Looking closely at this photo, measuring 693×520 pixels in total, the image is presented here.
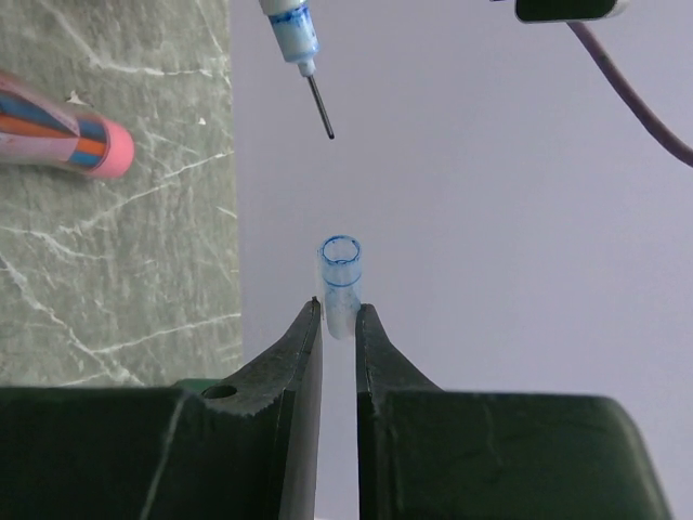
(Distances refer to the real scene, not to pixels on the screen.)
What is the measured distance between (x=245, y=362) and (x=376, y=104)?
433mm

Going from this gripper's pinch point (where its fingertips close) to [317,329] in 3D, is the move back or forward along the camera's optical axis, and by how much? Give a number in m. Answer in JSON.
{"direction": "back", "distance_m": 0.033}

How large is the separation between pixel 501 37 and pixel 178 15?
0.380 m

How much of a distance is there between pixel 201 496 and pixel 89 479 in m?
0.012

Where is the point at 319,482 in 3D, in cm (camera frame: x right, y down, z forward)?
(-5.8, 37.2, 70.0)

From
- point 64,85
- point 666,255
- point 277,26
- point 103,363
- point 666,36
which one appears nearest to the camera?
point 277,26

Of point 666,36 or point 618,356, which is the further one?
point 618,356

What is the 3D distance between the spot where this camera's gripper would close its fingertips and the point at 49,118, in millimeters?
214

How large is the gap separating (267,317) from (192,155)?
0.273 meters

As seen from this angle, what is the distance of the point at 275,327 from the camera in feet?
2.118

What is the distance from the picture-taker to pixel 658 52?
1.579 feet

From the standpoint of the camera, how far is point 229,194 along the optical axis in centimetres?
58.7

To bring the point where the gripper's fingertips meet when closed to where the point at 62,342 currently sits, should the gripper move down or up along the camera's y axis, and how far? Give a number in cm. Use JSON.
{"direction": "down", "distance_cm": 4.4}

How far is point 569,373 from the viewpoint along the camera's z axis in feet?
1.974

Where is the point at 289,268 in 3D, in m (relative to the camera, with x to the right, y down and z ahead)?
(-0.096, 0.016, 0.630)

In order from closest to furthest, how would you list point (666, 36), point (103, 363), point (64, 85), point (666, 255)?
point (64, 85) < point (103, 363) < point (666, 36) < point (666, 255)

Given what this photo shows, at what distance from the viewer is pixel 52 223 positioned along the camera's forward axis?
29.7 centimetres

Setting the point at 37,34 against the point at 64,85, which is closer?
the point at 37,34

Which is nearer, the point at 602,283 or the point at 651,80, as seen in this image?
the point at 651,80

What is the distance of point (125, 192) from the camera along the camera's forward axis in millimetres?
372

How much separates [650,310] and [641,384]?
107 mm

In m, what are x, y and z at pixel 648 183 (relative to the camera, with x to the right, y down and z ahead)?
(0.369, -0.093, 0.530)

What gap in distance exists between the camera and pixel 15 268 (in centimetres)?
27.0

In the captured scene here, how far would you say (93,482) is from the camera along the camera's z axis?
0.099 feet

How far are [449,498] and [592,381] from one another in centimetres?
67.6

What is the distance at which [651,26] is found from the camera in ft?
1.567

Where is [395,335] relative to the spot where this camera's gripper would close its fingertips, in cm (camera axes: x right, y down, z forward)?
(6.6, 9.6, 48.1)
